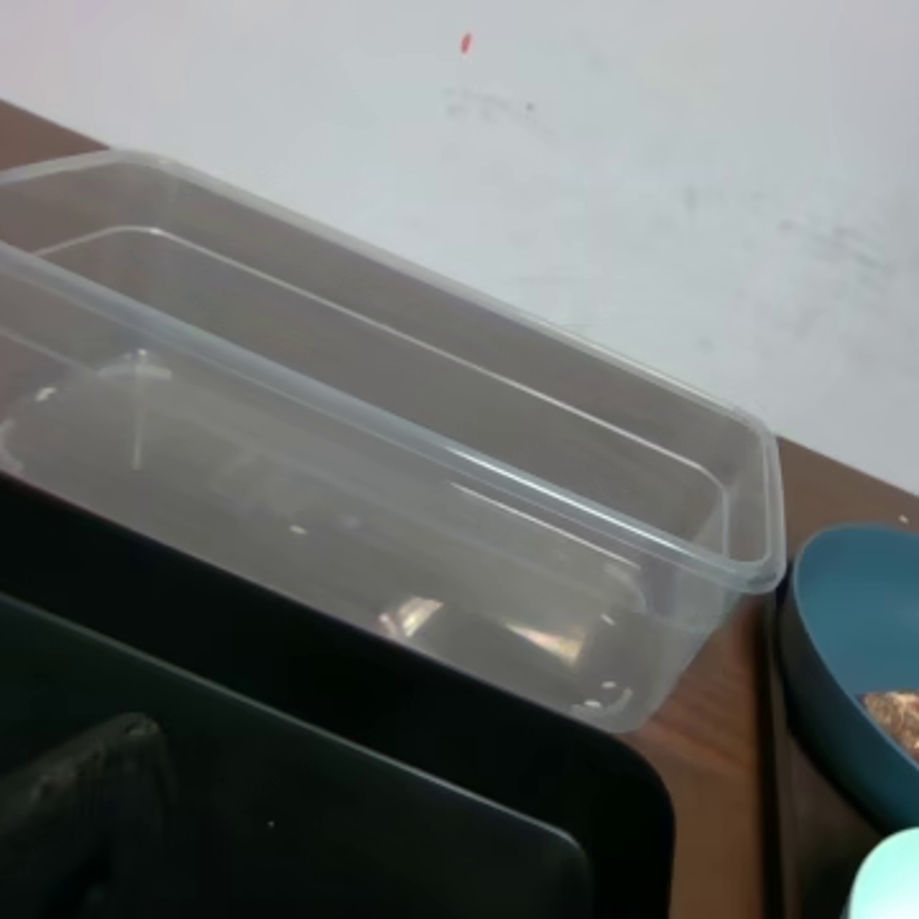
Aligning the TCP with the large dark blue bowl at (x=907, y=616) requires a shift to the right.
In the pointing direction, the distance still to close between the jaws and the large dark blue bowl is 11.3 inches.
